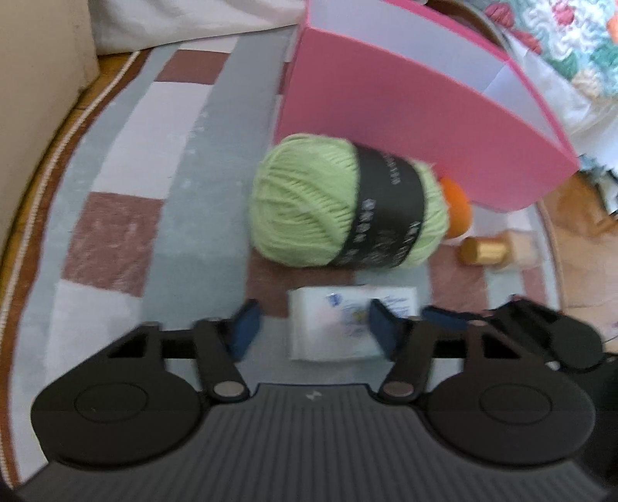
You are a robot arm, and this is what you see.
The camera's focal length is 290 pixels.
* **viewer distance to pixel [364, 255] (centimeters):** 15
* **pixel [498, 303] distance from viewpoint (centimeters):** 22
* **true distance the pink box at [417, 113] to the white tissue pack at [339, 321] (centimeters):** 14
